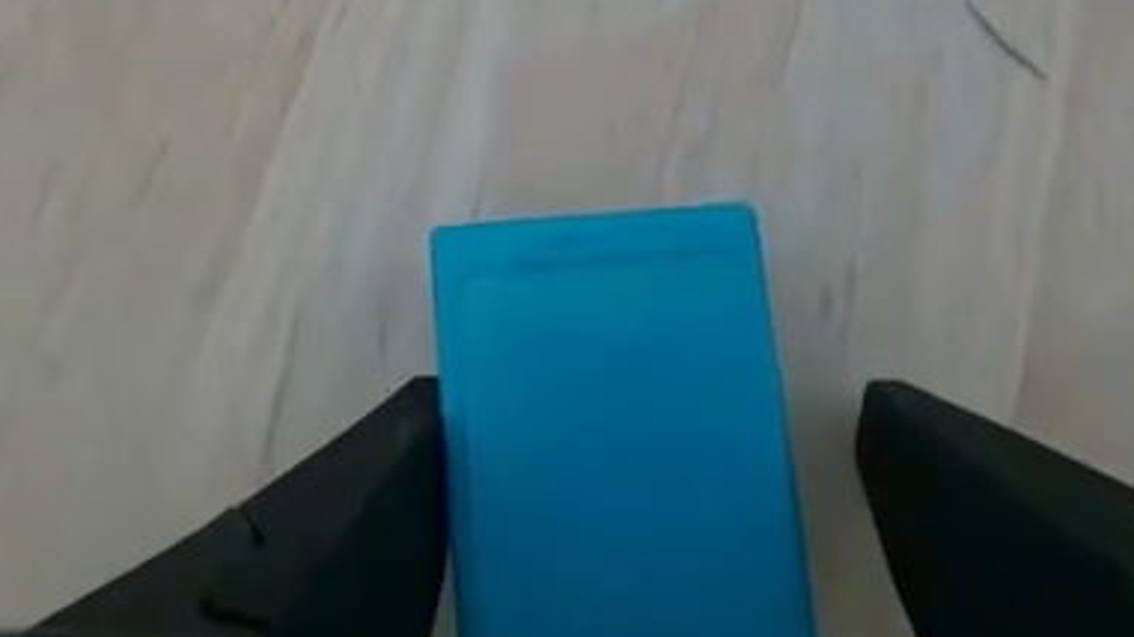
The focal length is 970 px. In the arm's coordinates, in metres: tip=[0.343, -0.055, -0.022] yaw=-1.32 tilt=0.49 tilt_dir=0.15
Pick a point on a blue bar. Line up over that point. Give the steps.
Blue bar: pixel (629, 483)
Spot straight below the gripper: (653, 416)
Gap right in the picture ≈ -0.005 m
Gap up in the picture ≈ -0.005 m
Picture right, in the arm's axes = (cos(yaw), sin(yaw)) = (cos(-1.32), sin(-1.32)) = (0.248, -0.969)
Picture up, in the arm's axes = (-sin(yaw), cos(yaw)) = (0.969, 0.248)
Move = gap right × picture right + gap up × picture up = -0.005 × (0.248, -0.969) + (-0.005) × (0.969, 0.248) = (-0.006, 0.004) m
Goal = tip + move = (0.343, -0.055) + (-0.006, 0.004) = (0.337, -0.051) m
Length of the move = √((-0.006)² + 0.004²) = 0.007 m
Already lined up (within 0.02 m)? 0.007 < 0.02, so yes
